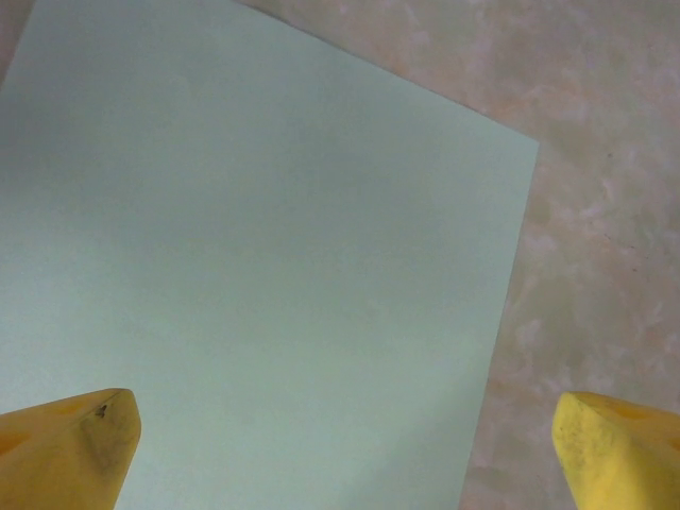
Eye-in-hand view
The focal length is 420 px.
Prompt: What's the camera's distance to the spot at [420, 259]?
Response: 17.1 cm.

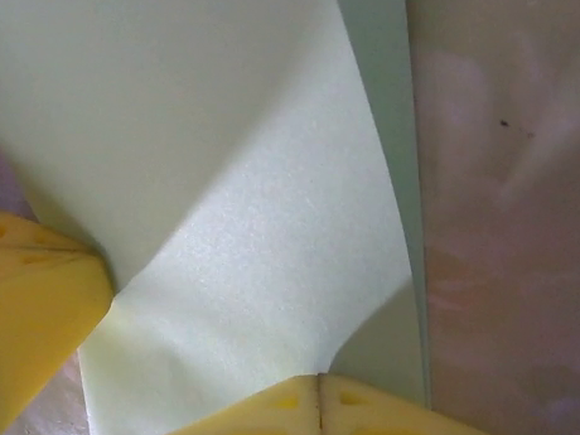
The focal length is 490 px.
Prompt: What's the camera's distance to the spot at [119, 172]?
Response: 10.7 cm.

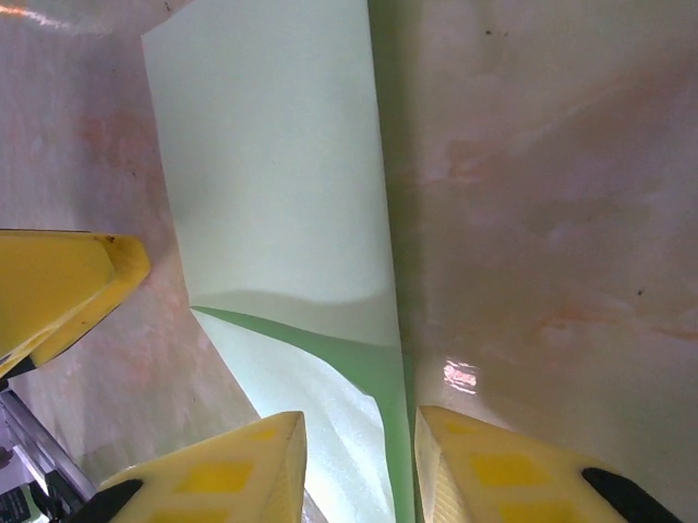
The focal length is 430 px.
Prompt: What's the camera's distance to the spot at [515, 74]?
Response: 8.1 cm.

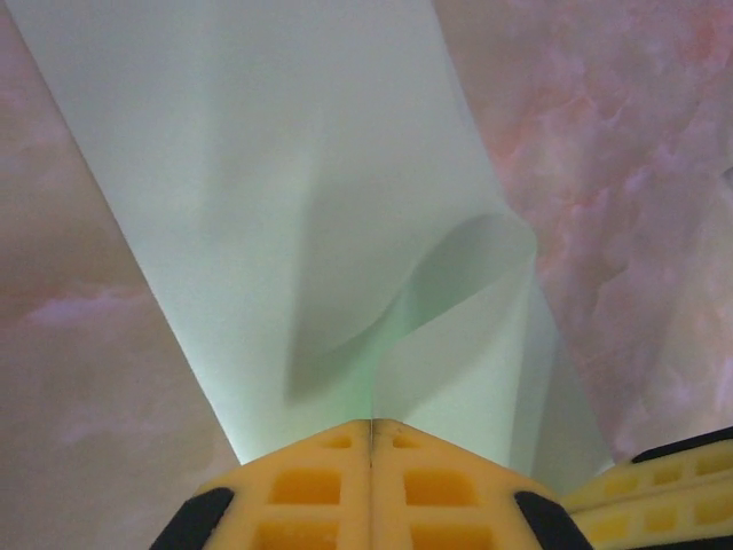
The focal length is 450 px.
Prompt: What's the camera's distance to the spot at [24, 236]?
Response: 8.3 cm.

